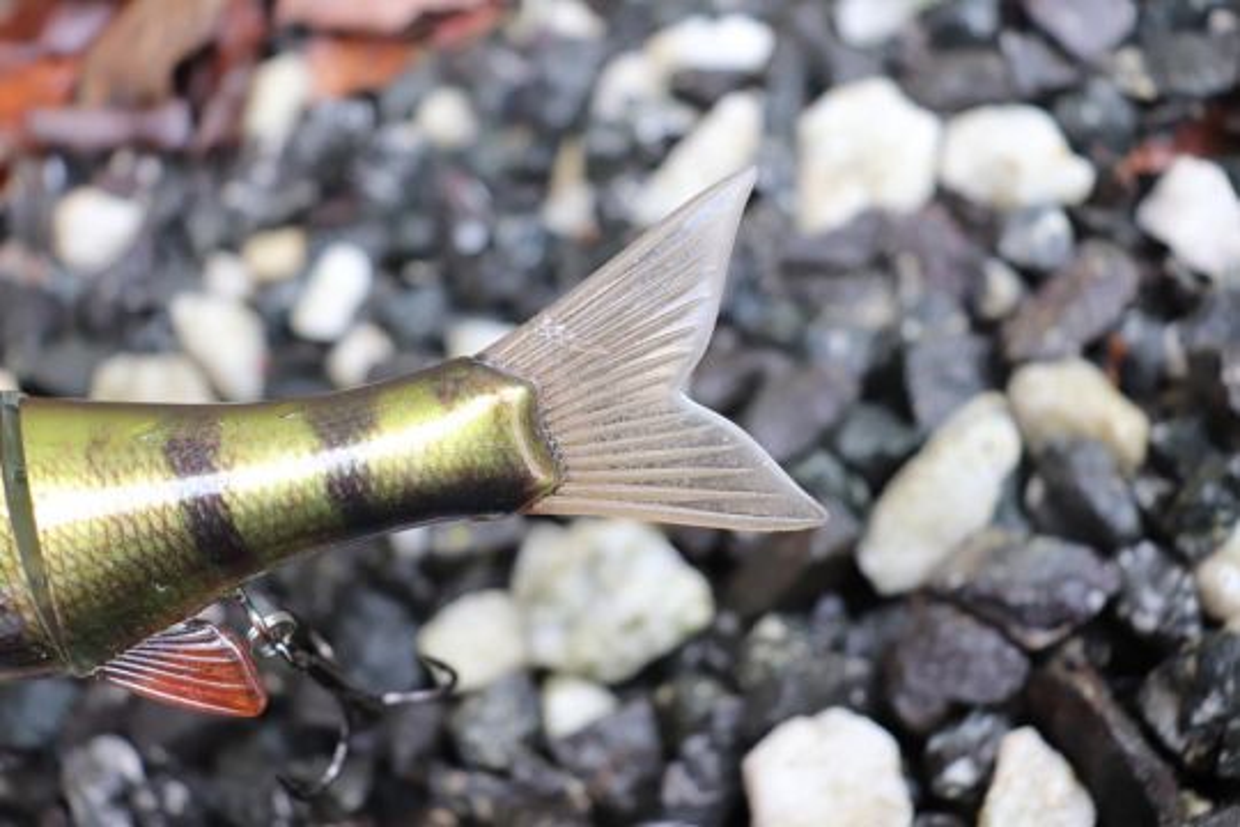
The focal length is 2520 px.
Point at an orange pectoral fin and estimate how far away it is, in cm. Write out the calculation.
Pixel: (191, 671)
Opposite edges: (104, 665), (260, 683)
Span in the image = √((260 - 104)² + (683 - 665)²) = 157 px
Real span ≈ 1.8 cm
Distance from the camera = focal length × real span / span in the image = 2520 × 1.8 / 157 = 28.9 cm
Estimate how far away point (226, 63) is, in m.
0.43
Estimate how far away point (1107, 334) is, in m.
0.35
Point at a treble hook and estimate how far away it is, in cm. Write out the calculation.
Pixel: (334, 681)
Opposite edges: (237, 598), (377, 715)
Span in the image = √((377 - 237)² + (715 - 598)²) = 182 px
Real span ≈ 2.2 cm
Distance from the camera = focal length × real span / span in the image = 2520 × 2.2 / 182 = 30.5 cm
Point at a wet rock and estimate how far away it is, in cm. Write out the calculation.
Pixel: (607, 598)
Opposite edges: (513, 589), (713, 609)
Span in the image = √((713 - 513)² + (609 - 589)²) = 201 px
Real span ≈ 2.8 cm
Distance from the camera = focal length × real span / span in the image = 2520 × 2.8 / 201 = 35.1 cm
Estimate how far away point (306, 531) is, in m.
0.28
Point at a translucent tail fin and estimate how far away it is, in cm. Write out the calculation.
Pixel: (641, 387)
Opposite edges: (628, 249), (673, 520)
Span in the image = √((673 - 628)² + (520 - 249)²) = 275 px
Real span ≈ 3.1 cm
Distance from the camera = focal length × real span / span in the image = 2520 × 3.1 / 275 = 28.4 cm
